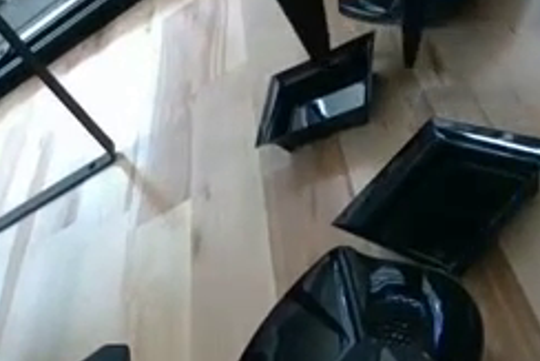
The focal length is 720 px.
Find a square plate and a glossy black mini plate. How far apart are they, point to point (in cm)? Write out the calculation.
Square plate: pixel (322, 89), depth ≈ 37.3 cm
Glossy black mini plate: pixel (434, 207), depth ≈ 27.4 cm
Difference across the image ≈ 7.4 cm
Depth difference = 37.3 - 27.4 = 9.9 cm
Total distance = √(difference across the image² + depth difference²) = √(7.4² + 9.9²) = 12.4 cm
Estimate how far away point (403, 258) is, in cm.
27.2
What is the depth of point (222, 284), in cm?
33.6
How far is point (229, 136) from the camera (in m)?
0.43
